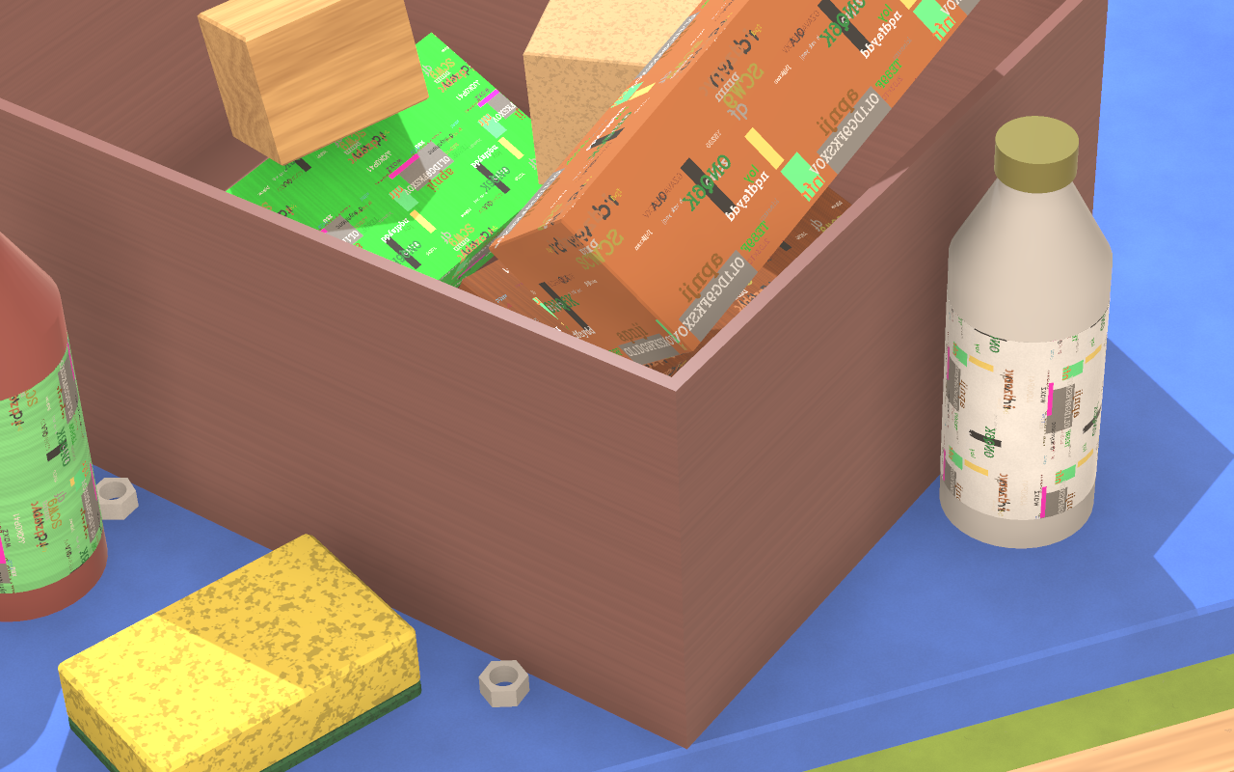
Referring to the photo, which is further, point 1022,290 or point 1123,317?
point 1123,317

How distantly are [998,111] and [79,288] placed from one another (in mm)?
358

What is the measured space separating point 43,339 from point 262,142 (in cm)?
19.2

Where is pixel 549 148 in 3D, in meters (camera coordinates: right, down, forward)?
(-0.027, -0.095, 1.282)

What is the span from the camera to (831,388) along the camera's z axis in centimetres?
116.3

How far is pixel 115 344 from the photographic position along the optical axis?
124.4 centimetres

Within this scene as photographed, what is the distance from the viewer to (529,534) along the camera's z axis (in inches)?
45.38

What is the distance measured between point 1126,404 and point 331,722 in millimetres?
361

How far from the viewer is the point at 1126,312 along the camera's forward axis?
1355 mm

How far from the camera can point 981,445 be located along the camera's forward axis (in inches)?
47.97

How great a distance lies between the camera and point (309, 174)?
4.401 feet

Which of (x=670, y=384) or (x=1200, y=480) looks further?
(x=1200, y=480)

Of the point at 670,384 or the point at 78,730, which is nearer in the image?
the point at 670,384

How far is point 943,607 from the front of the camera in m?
1.221

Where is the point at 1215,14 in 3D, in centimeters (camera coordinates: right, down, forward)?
(28.5, -17.7, 152.6)

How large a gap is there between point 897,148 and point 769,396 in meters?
0.265

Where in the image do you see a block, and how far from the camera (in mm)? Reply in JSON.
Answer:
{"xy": [310, 69], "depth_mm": 1314}

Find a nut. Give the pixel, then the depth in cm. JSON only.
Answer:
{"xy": [119, 491], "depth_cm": 128.5}

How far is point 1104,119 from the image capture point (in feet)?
4.802
